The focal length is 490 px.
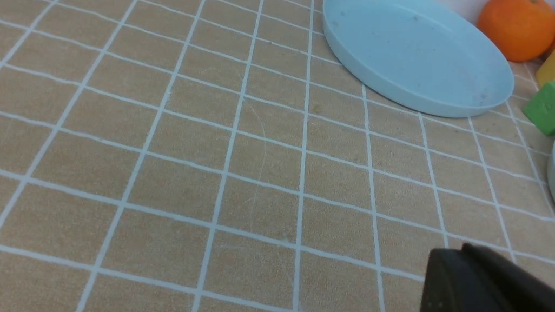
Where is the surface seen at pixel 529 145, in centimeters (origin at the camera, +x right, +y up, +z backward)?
(20.5, 0.9, -40.4)

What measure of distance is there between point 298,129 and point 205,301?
5.65 inches

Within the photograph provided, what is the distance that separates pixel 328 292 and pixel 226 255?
0.053 metres

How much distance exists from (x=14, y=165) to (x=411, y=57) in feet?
1.075

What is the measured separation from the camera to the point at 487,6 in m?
0.498

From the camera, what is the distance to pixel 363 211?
0.947 ft

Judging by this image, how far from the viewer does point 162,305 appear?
207 mm

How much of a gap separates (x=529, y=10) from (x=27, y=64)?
0.437m

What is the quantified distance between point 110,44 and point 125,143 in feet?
0.298

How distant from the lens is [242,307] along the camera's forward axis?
218 millimetres

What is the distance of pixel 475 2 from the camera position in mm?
525

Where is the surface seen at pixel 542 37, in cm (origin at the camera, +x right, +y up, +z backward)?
(25.5, 11.4, -47.8)

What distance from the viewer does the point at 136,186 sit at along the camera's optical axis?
0.808 feet

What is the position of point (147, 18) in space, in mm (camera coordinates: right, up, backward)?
(-94, 100, -356)

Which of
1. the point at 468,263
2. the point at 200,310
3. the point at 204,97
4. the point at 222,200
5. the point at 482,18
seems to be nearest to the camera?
the point at 468,263

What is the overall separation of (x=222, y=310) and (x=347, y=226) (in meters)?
0.093

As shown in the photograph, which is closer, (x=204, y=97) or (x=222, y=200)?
(x=222, y=200)

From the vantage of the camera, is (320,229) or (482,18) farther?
(482,18)

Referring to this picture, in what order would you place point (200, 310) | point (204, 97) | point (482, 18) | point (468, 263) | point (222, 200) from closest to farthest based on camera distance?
point (468, 263)
point (200, 310)
point (222, 200)
point (204, 97)
point (482, 18)

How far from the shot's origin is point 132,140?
0.268 meters

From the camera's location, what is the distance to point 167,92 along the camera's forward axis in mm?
305

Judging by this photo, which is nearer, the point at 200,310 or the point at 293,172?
the point at 200,310

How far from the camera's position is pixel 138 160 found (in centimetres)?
25.9
